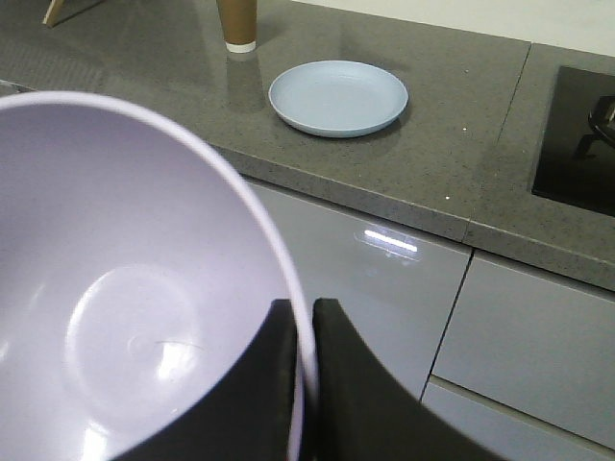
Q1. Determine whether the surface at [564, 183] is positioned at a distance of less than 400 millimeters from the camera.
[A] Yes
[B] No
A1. B

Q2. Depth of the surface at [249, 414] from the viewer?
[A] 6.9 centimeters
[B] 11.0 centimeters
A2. A

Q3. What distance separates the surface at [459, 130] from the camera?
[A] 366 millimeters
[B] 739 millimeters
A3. B

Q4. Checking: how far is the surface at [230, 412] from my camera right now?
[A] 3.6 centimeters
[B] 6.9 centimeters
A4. B

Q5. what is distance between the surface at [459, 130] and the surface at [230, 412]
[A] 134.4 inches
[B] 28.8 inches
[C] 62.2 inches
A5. B

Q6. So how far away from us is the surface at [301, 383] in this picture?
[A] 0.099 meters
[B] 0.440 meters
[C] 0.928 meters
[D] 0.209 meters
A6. A

